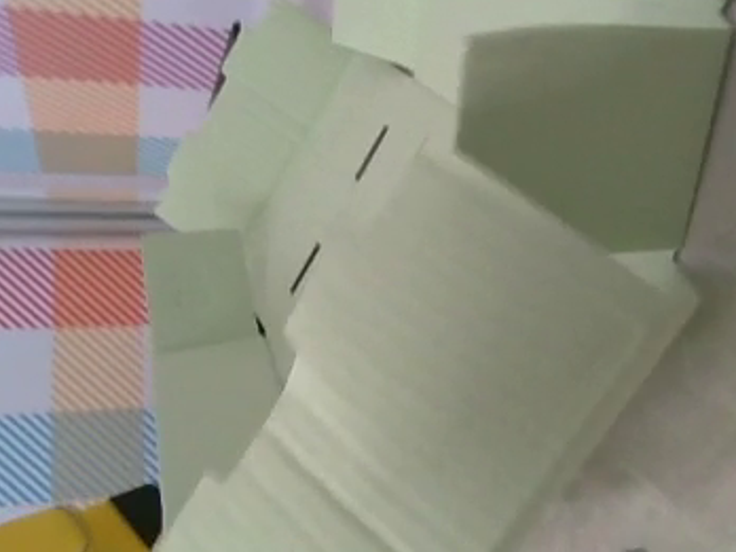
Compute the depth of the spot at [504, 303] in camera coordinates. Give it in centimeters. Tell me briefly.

The spot at [504, 303] sits 10.0cm from the camera.

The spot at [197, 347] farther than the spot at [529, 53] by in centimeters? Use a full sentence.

The offset in depth of the spot at [197, 347] relative to the spot at [529, 53] is 17.7cm.

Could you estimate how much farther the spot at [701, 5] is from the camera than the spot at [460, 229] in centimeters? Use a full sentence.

Along the depth axis, the spot at [701, 5] lies beyond the spot at [460, 229] by 2.7cm.

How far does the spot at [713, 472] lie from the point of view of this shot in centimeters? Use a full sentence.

The distance from the camera to the spot at [713, 472] is 12.9cm.

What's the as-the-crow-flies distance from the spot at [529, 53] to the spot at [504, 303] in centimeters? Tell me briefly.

Straight-line distance, the spot at [529, 53] to the spot at [504, 303]: 3.4cm.

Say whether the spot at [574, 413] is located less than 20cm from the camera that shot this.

Yep.

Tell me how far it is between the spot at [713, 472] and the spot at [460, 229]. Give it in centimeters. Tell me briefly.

Straight-line distance, the spot at [713, 472] to the spot at [460, 229]: 6.3cm.

